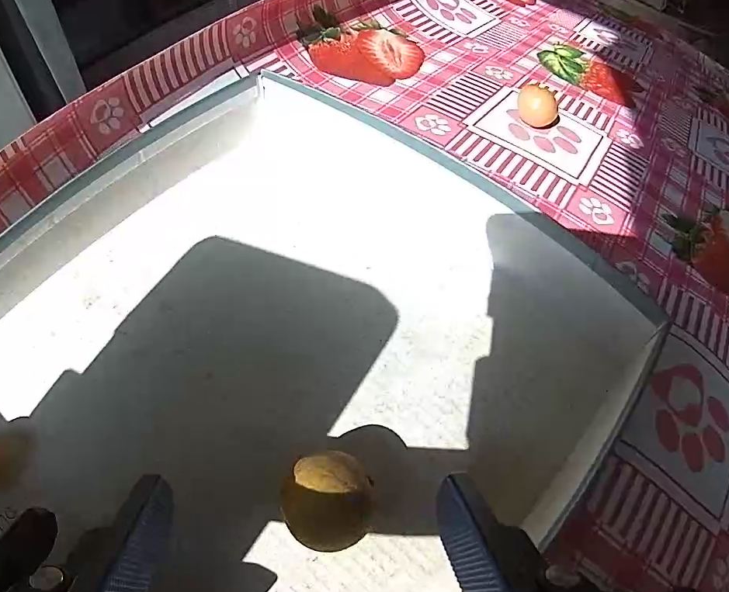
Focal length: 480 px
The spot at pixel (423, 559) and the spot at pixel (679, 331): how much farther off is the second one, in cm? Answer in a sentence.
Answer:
Relative to the spot at pixel (423, 559), the spot at pixel (679, 331) is further back by 5.4 cm.
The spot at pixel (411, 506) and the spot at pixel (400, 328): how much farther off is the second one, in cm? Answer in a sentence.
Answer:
Relative to the spot at pixel (411, 506), the spot at pixel (400, 328) is further back by 3.5 cm.
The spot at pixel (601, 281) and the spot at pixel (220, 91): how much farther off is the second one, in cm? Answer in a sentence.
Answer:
Relative to the spot at pixel (601, 281), the spot at pixel (220, 91) is further back by 4.9 cm.
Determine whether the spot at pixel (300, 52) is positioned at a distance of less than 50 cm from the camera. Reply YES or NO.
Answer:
YES
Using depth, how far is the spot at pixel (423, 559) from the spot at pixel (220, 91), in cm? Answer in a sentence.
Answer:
distance from the spot at pixel (423, 559) to the spot at pixel (220, 91) is roughly 20.6 cm
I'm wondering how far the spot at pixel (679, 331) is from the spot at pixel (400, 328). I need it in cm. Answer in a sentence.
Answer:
distance from the spot at pixel (400, 328) to the spot at pixel (679, 331) is roughly 12.8 cm
